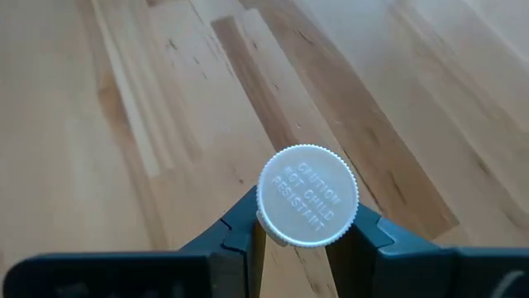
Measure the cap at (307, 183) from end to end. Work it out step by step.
Physical size ≈ 2.6 cm
Opposite edges: (307, 145), (307, 247)
Apparent size = 247 - 145 = 102 px
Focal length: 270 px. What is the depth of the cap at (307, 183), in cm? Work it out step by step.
Depth = focal length * physical size / apparent size = 270 * 2.6 / 102 = 6.9 cm
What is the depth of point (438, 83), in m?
0.215
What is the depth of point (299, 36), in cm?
22.9
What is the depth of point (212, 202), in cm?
17.7
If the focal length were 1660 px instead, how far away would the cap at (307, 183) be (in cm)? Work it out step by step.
Depth = focal length * physical size / apparent size = 1660 * 2.6 / 102 = 42.3 cm
